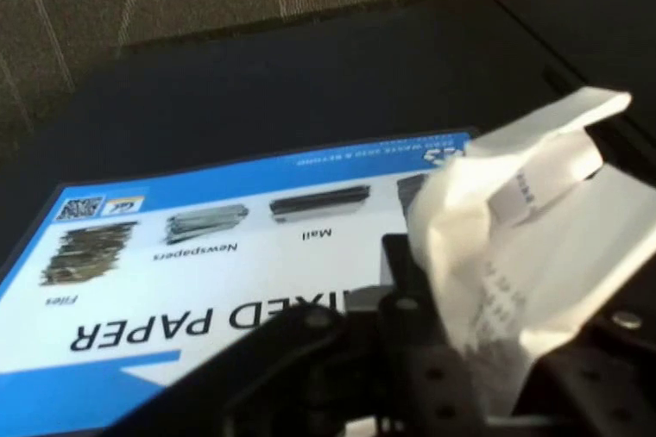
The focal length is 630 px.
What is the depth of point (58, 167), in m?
0.49
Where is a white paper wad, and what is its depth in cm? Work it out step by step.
Position in the image: (534, 234)
Opposite edges: (463, 153), (613, 294)
Size in pixels = sqrt((613 - 463)^2 + (294 - 153)^2) = 206 px
Actual size ≈ 4.2 cm
Distance = focal length * actual size / size in pixels = 630 * 4.2 / 206 = 12.8 cm
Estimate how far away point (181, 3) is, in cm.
78.6
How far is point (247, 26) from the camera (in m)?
0.80
